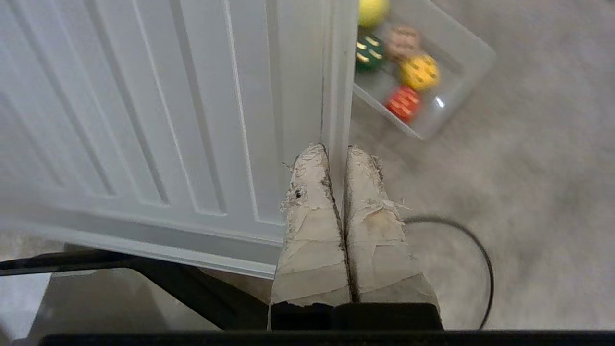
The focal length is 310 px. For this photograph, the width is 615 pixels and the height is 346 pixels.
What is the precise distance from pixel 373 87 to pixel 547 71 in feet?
1.016

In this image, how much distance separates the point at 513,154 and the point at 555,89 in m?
0.136

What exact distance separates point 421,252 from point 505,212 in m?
0.167

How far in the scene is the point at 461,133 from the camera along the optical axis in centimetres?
55.3

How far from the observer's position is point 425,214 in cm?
56.0

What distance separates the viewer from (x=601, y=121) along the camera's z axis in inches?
21.23

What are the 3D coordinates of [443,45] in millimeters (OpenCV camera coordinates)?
(245, -231, 551)

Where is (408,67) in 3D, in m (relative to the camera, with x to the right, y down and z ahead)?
(0.166, -0.174, 0.506)

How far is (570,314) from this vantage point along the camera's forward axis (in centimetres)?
55.1

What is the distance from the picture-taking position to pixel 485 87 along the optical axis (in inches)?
21.61

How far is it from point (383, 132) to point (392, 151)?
3.9 cm

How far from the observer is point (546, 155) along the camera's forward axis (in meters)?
0.546

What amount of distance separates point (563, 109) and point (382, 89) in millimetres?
324

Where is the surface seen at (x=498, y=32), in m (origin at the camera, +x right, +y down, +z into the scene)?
(0.342, -0.252, 0.545)

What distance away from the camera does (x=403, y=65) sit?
513 mm

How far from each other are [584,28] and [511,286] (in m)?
0.476

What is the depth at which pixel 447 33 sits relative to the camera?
0.550 metres

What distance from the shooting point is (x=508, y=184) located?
1.807 ft
